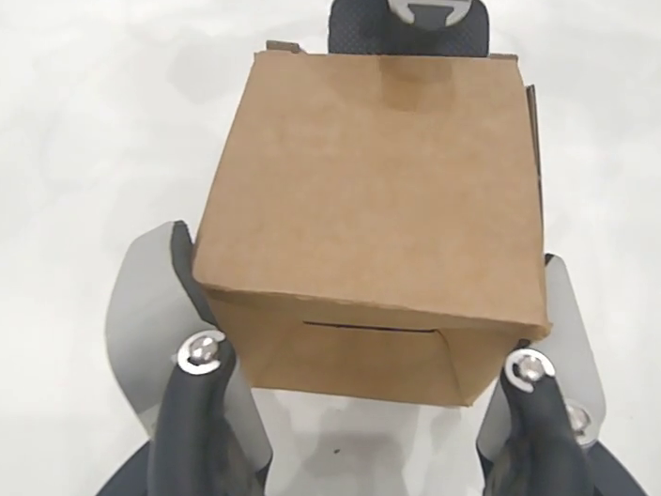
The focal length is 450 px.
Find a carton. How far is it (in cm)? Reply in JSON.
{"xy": [376, 188], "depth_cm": 10.8}
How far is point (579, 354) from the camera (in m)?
0.09
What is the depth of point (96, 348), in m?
0.16
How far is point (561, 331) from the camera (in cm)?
9.7
